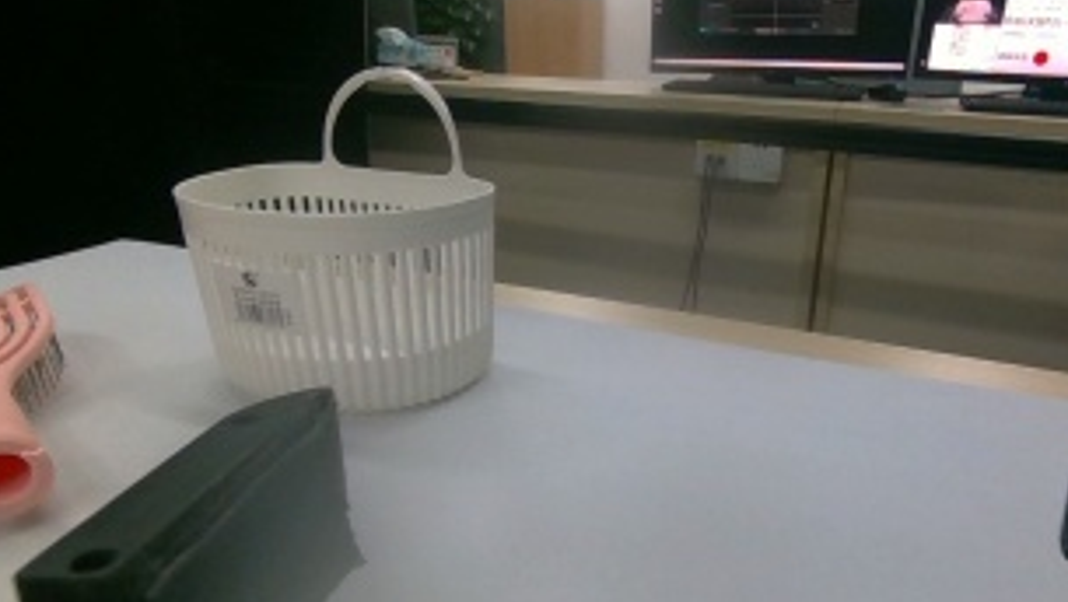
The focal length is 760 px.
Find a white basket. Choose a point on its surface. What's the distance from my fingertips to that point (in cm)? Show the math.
Where the fingertips would meet: at (696, 406), depth: about 11.2 cm
White basket: at (341, 253), depth: about 33.3 cm
Ahead = object depth - fingertip depth = 33.3 - 11.2 = 22.1 cm
Right of the fingertips: about -13.8 cm
Down from the fingertips: about -5.4 cm
Distance = sqrt(ahead^2 + right^2 + down^2) = sqrt(22.1^2 + (-13.8)^2 + (-5.4)^2) = 26.6 cm
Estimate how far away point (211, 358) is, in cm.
43.0
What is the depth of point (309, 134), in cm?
143.6
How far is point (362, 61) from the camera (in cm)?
136.2
